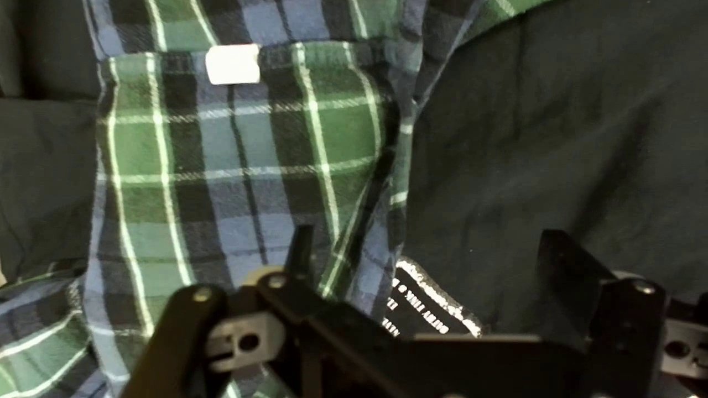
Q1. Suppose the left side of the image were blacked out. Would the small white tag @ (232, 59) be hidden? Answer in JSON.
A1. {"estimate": "yes"}

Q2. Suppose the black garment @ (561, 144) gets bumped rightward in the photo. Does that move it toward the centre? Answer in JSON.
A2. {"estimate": "no"}

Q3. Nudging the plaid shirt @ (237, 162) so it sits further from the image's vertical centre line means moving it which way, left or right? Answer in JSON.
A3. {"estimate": "left"}

